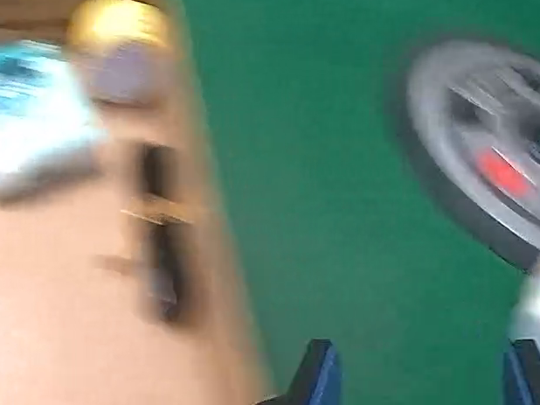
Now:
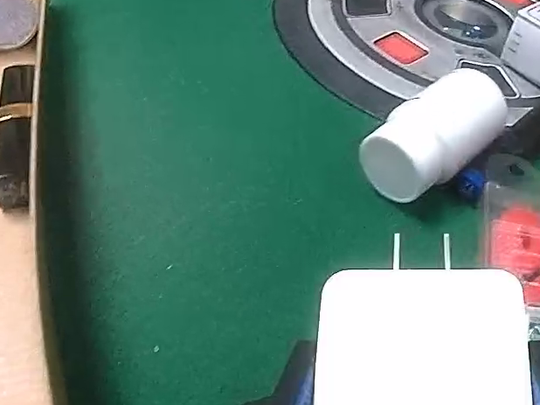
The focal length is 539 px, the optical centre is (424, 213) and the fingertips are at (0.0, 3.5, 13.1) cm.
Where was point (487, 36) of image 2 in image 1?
out of view
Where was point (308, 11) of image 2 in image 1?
[417, 113]
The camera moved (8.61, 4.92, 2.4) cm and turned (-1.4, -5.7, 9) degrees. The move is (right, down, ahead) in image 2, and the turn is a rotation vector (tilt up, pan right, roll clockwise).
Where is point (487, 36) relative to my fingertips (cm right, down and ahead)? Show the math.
Match in image 1: out of view, so can't triangulate
Depth ~ 31.3 cm
Right of the camera ~ 3.8 cm
Down from the camera ~ -10.8 cm
Offset = (right, down, depth) - fingertips = (3.8, -10.8, 31.3) - (0.0, 3.5, 13.1) = (3.8, -14.3, 18.2) cm
Would the fingertips close on that exact spot? no
